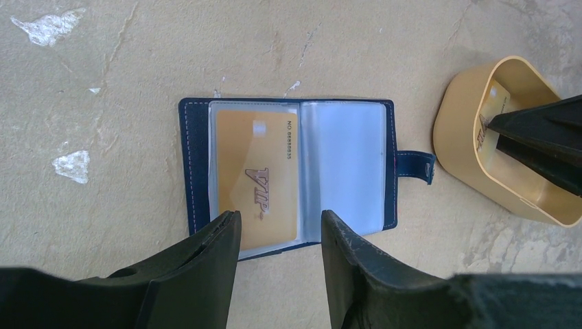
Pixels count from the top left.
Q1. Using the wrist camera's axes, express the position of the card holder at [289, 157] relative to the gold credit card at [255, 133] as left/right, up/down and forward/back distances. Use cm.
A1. right 2.0, then down 1.4, then forward 1.3

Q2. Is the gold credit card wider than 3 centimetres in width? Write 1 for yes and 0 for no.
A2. 1

